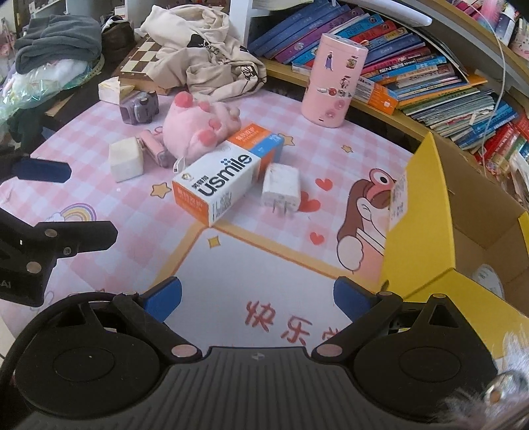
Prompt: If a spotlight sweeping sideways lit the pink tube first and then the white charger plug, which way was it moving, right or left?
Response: right

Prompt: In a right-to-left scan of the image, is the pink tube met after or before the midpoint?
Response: after

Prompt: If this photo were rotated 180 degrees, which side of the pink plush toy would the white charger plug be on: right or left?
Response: left

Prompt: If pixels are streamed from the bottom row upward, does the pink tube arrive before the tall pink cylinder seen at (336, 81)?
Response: yes

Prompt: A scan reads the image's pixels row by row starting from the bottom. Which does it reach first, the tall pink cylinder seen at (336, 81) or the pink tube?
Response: the pink tube

